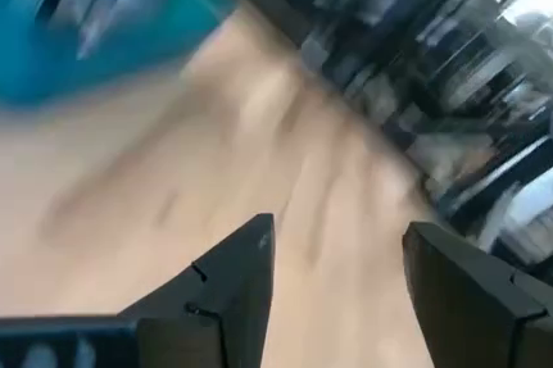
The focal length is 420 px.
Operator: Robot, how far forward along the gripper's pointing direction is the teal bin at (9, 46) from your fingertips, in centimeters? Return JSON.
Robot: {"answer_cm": 11.5}
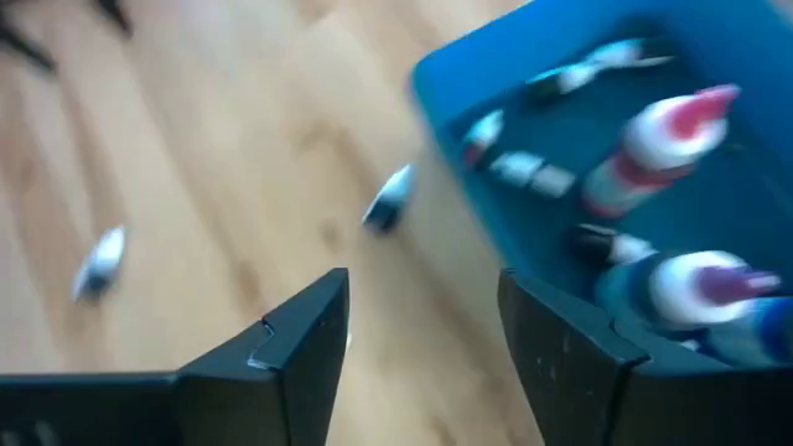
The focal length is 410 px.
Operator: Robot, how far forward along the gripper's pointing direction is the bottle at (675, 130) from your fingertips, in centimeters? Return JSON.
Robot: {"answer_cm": 7.1}
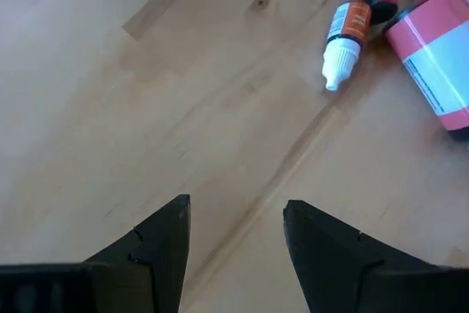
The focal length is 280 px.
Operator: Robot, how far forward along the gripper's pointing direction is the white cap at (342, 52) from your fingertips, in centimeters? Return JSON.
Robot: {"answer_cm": 6.1}
